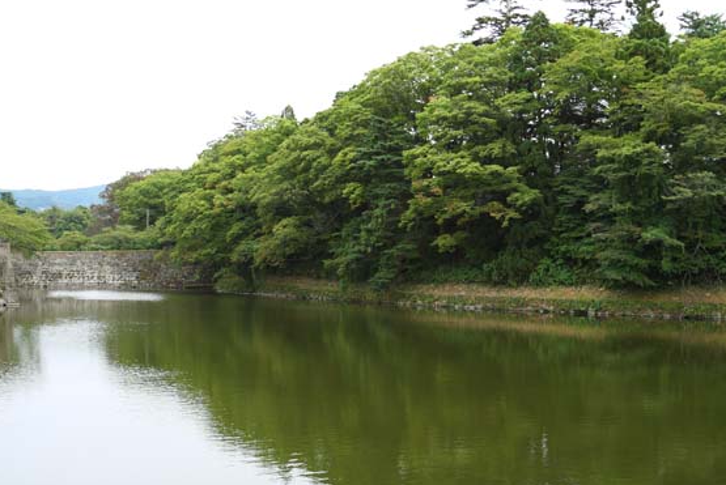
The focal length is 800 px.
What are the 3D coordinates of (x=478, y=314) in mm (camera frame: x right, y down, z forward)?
(4032, 2509, 27703)

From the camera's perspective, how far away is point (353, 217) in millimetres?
36162

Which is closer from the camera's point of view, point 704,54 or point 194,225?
point 704,54

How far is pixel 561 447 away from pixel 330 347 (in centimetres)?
1042

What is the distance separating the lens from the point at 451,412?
10484mm

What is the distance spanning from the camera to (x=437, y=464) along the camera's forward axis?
7939 millimetres

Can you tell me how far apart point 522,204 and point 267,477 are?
2183cm

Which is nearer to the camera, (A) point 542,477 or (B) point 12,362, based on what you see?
(A) point 542,477

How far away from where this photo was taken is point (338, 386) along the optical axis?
12.9 metres

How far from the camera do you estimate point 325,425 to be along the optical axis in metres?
9.94

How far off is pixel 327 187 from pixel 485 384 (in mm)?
23994

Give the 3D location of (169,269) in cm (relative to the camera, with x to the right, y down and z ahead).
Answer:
(-1209, 179, 5200)

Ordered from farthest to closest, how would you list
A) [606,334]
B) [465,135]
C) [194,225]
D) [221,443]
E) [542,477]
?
1. [194,225]
2. [465,135]
3. [606,334]
4. [221,443]
5. [542,477]

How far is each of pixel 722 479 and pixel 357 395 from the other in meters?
5.90

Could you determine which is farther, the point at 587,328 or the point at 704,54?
the point at 704,54

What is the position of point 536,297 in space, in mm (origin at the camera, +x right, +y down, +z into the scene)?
(6145, 1934, 27863)

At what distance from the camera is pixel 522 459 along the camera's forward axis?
8.04 metres

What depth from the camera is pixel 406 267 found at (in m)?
33.6

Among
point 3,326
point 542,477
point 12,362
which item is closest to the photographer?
point 542,477

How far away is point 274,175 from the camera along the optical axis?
128ft

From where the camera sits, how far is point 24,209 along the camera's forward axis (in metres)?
69.8

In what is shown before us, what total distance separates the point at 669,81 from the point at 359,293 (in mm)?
15675

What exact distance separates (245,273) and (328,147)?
11.2 meters
